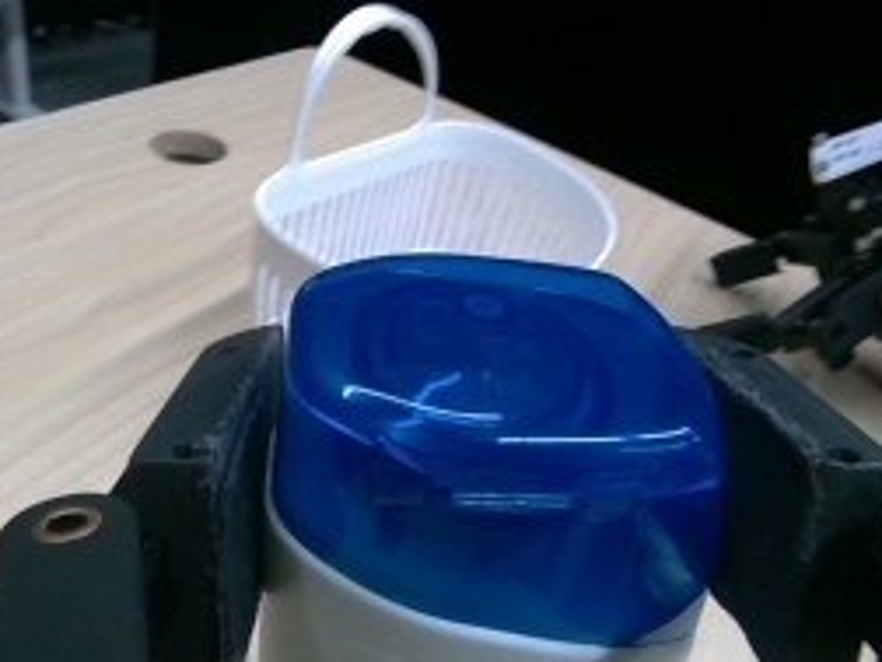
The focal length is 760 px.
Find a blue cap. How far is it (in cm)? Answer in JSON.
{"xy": [498, 474], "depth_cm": 7.3}
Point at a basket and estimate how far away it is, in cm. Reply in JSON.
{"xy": [453, 187], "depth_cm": 37.3}
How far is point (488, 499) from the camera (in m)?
0.072
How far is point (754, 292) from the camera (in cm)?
51.3
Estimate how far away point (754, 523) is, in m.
0.081
